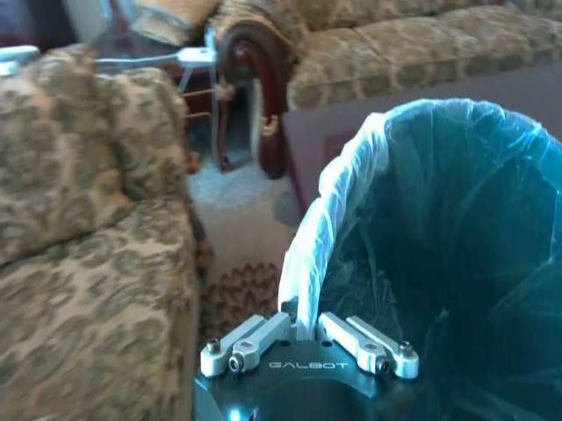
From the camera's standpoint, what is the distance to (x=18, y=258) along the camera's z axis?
2.473 feet

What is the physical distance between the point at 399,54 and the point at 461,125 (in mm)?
1436

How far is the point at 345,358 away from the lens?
0.135 metres

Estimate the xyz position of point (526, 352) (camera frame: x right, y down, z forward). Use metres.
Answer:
(0.196, 0.086, 0.231)

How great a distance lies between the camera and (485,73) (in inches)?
57.69

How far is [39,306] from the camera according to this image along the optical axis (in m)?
0.664

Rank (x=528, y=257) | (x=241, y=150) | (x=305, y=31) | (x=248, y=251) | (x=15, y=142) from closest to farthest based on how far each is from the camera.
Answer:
(x=528, y=257) < (x=15, y=142) < (x=248, y=251) < (x=305, y=31) < (x=241, y=150)

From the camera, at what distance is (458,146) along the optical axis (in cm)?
22.3

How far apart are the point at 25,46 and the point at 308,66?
5.217ft

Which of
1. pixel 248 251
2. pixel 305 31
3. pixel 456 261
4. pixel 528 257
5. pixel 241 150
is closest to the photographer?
pixel 528 257

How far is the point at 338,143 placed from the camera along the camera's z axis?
89.5cm

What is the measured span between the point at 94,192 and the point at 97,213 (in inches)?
1.77

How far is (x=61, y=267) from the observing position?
2.386ft

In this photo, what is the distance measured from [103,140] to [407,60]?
1356mm

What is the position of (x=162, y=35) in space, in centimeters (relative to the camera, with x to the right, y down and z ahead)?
(-69.7, -74.3, 158.1)

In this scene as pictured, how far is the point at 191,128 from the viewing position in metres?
1.571

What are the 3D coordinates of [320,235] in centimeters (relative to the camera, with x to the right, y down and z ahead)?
(2.0, 1.0, 17.1)

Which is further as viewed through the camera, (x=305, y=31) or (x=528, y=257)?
(x=305, y=31)

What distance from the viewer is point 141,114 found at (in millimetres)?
868

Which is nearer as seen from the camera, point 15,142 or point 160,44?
point 15,142

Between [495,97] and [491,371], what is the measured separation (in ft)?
3.346

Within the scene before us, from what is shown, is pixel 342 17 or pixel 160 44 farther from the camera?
pixel 342 17

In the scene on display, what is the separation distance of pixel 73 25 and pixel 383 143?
2.478m
